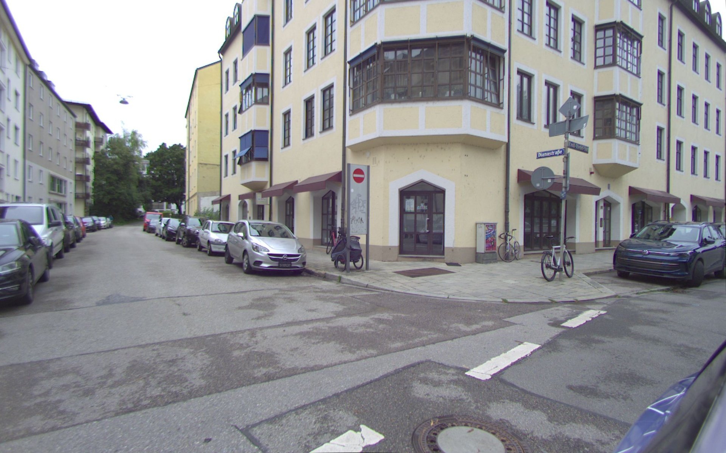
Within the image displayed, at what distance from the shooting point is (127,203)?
68481 millimetres

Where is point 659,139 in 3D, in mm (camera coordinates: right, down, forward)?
(17165, -4564, 21409)

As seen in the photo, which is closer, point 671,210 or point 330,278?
point 330,278

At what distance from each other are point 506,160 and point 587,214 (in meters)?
6.21

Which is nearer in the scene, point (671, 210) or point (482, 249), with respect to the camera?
point (482, 249)

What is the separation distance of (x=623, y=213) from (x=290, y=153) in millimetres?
17094

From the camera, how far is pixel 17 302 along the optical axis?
21.0 ft

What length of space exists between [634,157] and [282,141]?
56.9ft

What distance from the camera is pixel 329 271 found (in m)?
10.4

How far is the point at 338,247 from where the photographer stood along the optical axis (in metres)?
11.1

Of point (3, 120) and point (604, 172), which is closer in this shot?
point (604, 172)

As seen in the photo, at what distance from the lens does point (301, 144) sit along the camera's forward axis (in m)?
18.2

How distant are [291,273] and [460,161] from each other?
6.38 meters

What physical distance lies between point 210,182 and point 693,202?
4111cm

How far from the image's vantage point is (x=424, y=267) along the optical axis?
11156 mm

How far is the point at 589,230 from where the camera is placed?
16949 mm

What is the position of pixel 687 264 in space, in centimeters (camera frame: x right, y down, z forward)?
(837, 104, 955)

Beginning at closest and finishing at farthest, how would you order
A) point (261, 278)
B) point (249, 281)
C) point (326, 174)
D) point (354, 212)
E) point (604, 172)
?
point (249, 281) < point (261, 278) < point (354, 212) < point (326, 174) < point (604, 172)

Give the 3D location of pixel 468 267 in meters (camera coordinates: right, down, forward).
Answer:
(3.30, 1.30, 11.27)

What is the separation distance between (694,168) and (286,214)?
26.6m

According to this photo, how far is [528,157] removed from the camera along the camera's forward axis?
14.3m

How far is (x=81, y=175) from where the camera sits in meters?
60.9

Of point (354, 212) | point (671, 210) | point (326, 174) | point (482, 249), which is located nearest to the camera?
point (354, 212)
